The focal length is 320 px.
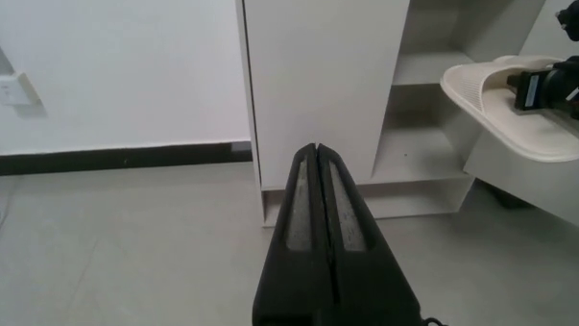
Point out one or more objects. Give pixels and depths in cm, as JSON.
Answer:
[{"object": "white slippers", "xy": [509, 101], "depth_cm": 39.0}]

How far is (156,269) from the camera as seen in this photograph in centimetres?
67.4

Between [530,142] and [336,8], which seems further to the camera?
[336,8]

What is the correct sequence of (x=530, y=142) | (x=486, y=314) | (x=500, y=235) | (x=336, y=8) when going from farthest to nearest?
(x=500, y=235)
(x=486, y=314)
(x=336, y=8)
(x=530, y=142)

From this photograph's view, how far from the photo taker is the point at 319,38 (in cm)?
46.8

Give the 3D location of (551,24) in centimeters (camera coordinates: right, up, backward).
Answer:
(40.8, 21.5, -48.2)

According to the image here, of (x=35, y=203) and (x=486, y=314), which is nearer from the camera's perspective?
(x=486, y=314)

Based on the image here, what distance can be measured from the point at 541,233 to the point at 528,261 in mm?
104

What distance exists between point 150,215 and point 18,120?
1.336 feet

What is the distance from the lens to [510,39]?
1.782 feet

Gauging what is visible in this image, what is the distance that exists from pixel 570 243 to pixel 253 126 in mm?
807

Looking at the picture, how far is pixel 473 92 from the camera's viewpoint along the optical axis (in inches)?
15.21

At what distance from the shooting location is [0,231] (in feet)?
2.442

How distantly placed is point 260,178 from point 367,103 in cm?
25.2

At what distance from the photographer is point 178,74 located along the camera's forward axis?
0.747m

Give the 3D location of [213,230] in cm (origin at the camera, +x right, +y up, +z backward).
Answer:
(-18.3, -16.1, -74.6)

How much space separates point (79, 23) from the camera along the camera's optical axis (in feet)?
2.168

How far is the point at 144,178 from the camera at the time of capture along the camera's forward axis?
0.859 metres
